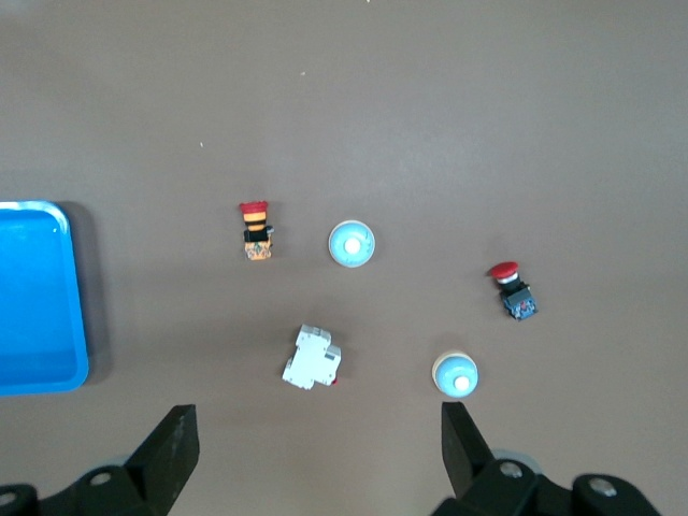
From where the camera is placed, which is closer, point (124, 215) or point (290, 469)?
point (124, 215)

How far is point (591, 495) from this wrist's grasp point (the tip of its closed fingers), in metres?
0.097

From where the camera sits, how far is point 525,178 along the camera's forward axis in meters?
0.579

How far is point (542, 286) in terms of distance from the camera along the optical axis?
601 millimetres

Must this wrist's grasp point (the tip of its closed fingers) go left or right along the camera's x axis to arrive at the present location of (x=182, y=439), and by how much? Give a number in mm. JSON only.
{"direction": "left", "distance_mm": 43}

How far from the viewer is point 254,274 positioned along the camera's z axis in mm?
589

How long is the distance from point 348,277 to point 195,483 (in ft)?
1.294

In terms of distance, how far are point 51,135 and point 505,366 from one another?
0.717 meters

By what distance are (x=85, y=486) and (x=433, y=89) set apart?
0.571 metres

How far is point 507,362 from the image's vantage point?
0.616 meters

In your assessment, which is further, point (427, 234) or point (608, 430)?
point (608, 430)

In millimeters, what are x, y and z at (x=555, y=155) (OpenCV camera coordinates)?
(291, -146, 576)

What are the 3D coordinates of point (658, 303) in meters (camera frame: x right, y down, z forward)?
(0.460, 0.065, 0.607)

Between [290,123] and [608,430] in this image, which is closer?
[290,123]

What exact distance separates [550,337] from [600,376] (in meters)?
0.102

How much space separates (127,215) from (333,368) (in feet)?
1.166

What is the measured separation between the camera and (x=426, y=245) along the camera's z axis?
1.937ft

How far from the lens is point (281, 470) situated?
0.630m

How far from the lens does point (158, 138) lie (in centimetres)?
56.0

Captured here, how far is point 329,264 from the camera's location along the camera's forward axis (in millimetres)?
591

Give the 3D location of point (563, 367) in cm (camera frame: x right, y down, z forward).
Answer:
(32.6, 16.1, 61.8)

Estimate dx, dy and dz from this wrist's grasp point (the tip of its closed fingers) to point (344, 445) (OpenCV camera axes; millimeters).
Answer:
(8, 222, 464)

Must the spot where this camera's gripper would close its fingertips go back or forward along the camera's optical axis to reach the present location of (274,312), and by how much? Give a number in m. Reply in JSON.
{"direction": "forward", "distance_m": 0.434}

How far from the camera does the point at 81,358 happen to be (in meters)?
0.566

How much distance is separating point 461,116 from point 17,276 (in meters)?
0.655
